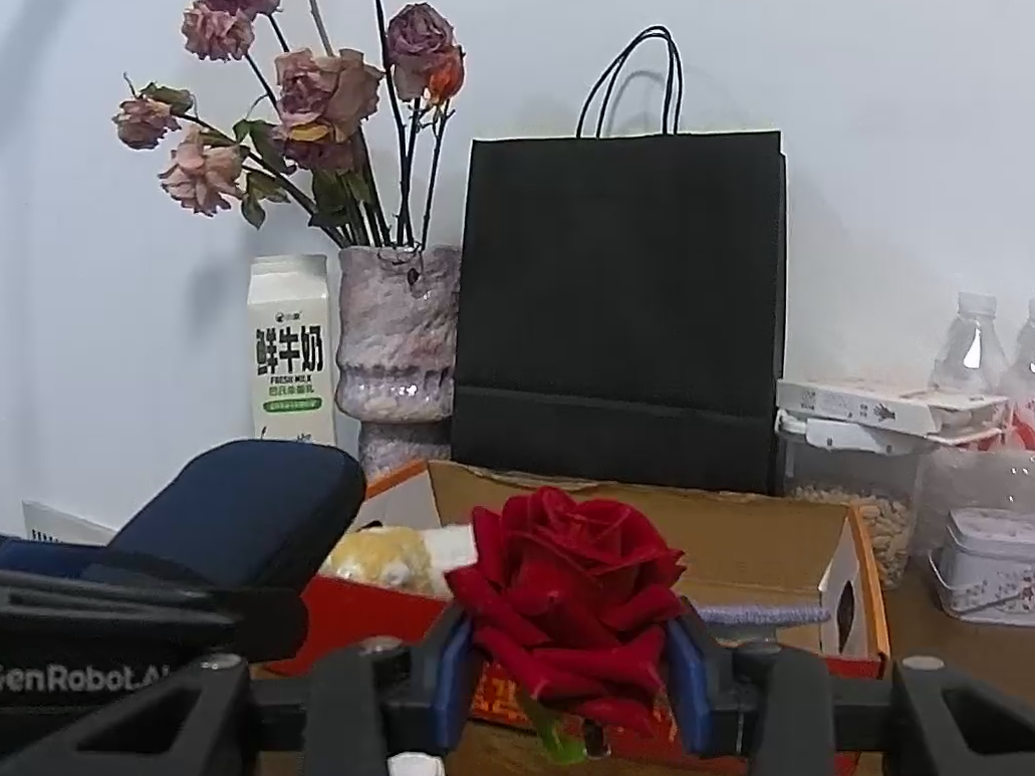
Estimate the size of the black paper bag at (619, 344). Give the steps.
Physical size ≈ 25.7 cm
Opposite edges: (612, 479), (632, 138)
Size in the image = √((632 - 612)² + (479 - 138)²) = 342 px
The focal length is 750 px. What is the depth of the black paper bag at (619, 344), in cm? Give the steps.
Depth = focal length × physical size / size in the image = 750 × 25.7 / 342 = 56.4 cm
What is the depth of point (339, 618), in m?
0.36
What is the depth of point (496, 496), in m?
0.57
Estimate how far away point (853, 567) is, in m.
0.41
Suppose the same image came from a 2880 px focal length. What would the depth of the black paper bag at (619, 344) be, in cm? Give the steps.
Depth = focal length × physical size / size in the image = 2880 × 25.7 / 342 = 216.4 cm
